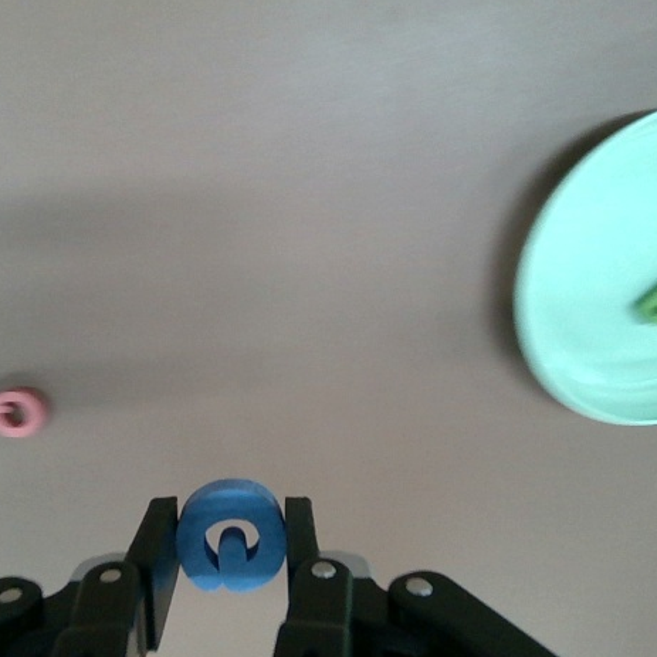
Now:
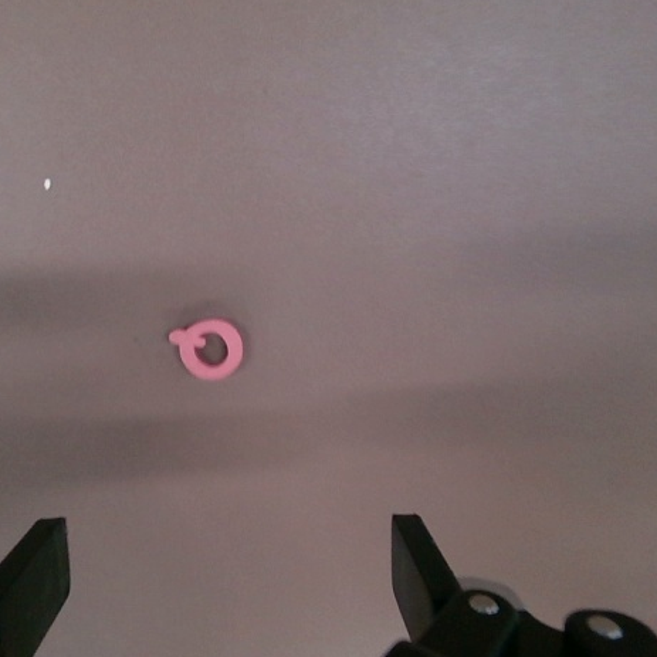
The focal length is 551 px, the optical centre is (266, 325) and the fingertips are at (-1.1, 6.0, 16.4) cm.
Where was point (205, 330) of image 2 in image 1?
[4, 400]
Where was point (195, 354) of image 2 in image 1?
out of view
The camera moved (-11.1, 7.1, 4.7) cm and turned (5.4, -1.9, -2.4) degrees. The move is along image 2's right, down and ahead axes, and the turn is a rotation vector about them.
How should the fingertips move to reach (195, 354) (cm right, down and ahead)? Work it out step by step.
Match in image 1: out of view, so can't triangulate
Depth ≈ 28.7 cm
Right of the camera = (x - centre x) * depth / focal length = (195 - 266) * 28.7 / 551 = -3.7 cm
Down from the camera = (y - centre y) * depth / focal length = (354 - 325) * 28.7 / 551 = 1.5 cm
From the fingertips = (right, down, depth) - fingertips = (-3.7, 1.5, 28.7) - (-1.1, 6.0, 16.4) = (-2.6, -4.5, 12.3) cm
If I closed now, would that point be between the fingertips? no
